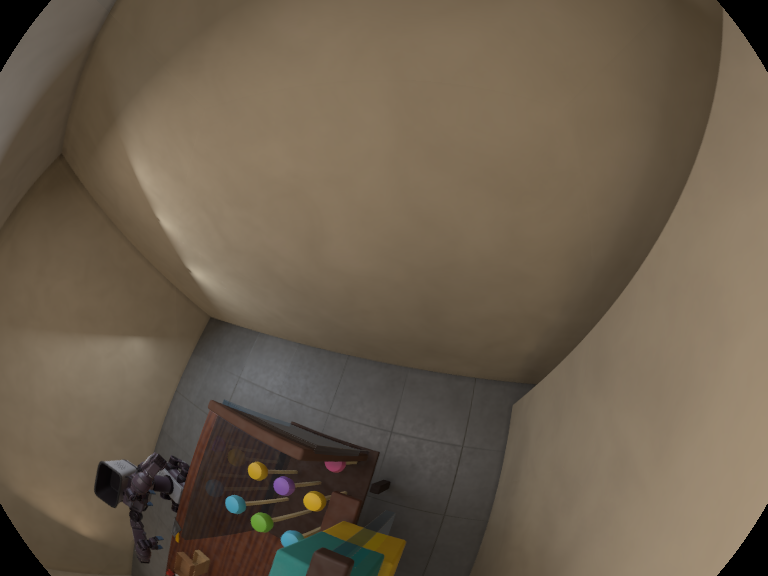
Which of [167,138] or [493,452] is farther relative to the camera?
[493,452]

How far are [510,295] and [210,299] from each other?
9.358 feet

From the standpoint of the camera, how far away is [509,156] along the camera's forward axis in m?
0.588

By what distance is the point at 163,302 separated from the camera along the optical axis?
2.494 m

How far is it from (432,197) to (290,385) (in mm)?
2322

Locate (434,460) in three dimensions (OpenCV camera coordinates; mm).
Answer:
(399, 1361, 1764)

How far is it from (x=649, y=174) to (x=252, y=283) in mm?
2159

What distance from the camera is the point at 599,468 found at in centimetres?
44.6

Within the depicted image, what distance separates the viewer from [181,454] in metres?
2.071

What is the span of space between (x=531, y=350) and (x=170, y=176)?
7.486 ft

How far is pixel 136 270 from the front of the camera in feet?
6.881

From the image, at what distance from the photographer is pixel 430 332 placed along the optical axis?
5.175 ft

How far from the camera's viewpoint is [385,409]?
2.106 meters

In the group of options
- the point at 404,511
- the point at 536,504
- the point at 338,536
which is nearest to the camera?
the point at 338,536

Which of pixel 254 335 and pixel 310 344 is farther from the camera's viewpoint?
pixel 254 335

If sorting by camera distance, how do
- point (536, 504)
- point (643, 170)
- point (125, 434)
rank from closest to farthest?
point (643, 170) < point (536, 504) < point (125, 434)

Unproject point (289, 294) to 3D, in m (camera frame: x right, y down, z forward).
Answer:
(-0.633, 0.044, 1.700)

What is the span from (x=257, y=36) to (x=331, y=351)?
250.3 cm

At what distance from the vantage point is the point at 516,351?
1492 millimetres

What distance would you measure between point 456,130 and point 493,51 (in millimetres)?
236

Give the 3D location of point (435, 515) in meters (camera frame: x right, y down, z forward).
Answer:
(0.395, 1.746, 1.483)

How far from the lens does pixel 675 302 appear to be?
0.313 meters

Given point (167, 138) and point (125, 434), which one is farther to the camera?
point (125, 434)
